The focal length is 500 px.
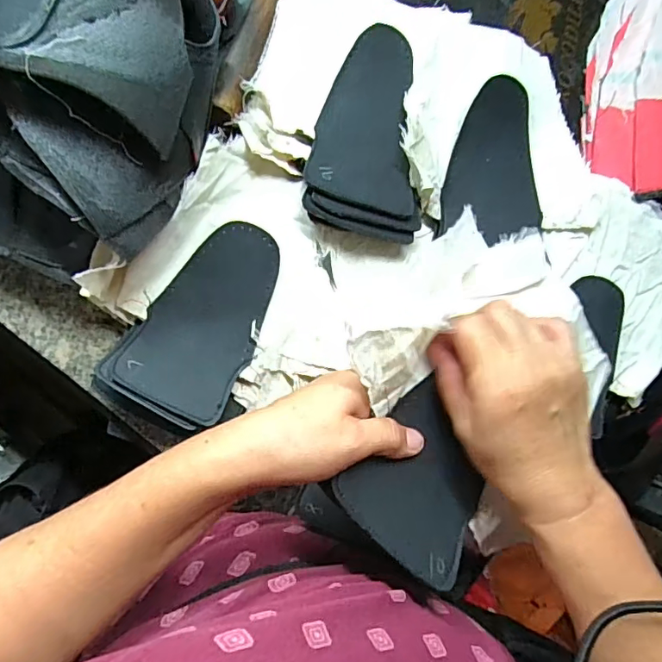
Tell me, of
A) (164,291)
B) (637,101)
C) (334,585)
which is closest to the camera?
(334,585)

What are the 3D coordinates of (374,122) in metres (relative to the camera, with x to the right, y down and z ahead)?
(0.037, -0.177, 0.420)

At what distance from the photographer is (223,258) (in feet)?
1.249

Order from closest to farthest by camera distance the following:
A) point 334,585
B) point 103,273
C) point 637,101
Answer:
point 334,585 < point 103,273 < point 637,101

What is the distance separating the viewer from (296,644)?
0.213 meters

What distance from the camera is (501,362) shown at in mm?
268

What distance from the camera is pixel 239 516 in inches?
15.26

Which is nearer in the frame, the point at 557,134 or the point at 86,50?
the point at 86,50

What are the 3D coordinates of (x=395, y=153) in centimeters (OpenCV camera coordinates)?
(5.4, -15.1, 41.9)

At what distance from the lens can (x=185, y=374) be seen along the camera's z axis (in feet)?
1.200

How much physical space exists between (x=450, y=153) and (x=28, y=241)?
1.110 ft

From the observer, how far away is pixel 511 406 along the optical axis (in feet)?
0.865

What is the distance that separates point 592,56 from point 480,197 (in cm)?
19.3

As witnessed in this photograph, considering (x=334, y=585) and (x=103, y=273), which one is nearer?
(x=334, y=585)

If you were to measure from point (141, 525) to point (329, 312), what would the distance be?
214 millimetres

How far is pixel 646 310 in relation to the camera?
44.9 centimetres

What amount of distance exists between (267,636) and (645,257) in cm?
43.6

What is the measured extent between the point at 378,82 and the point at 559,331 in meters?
0.267

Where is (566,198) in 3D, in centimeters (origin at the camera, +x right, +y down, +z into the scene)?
(21.1, -11.8, 44.3)

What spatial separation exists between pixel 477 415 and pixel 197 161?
26.5 centimetres

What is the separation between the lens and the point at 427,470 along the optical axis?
1.011ft

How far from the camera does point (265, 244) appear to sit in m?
0.387

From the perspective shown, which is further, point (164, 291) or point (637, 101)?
point (637, 101)
